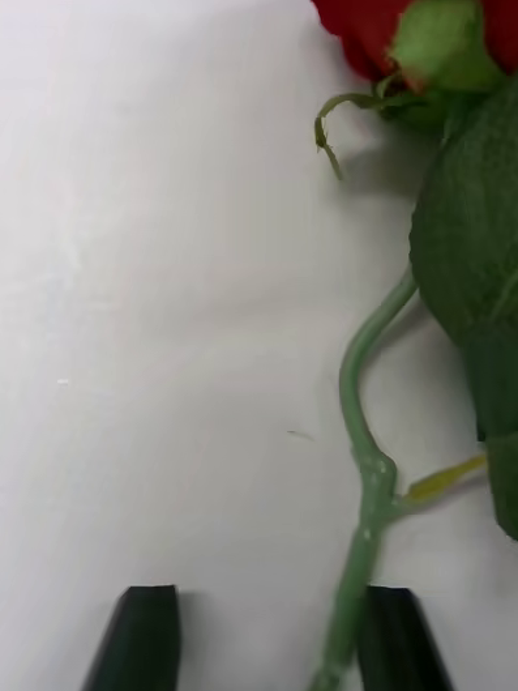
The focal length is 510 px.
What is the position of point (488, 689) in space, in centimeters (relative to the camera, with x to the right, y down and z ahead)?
(4.7, 7.0, 10.1)

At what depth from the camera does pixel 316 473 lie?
0.358 feet

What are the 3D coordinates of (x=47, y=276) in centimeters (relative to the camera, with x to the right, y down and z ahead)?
(-4.8, -1.6, 11.7)

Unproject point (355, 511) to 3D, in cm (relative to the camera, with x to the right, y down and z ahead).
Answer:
(2.1, 3.5, 10.8)

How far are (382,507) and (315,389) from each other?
0.029 metres

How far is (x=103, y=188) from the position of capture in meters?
0.121

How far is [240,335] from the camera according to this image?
114 millimetres

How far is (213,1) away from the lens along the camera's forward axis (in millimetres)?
131

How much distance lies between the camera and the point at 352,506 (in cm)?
10.8

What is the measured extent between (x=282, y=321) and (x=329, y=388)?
1.8 centimetres

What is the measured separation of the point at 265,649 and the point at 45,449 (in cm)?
6.2

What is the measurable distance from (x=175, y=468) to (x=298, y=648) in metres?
0.045

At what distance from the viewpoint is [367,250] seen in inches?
4.67

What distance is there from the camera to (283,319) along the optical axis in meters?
0.115

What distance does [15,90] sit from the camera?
0.126 metres

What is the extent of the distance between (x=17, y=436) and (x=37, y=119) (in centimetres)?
7.5

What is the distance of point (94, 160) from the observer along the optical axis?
0.122 m

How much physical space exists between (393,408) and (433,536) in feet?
0.092
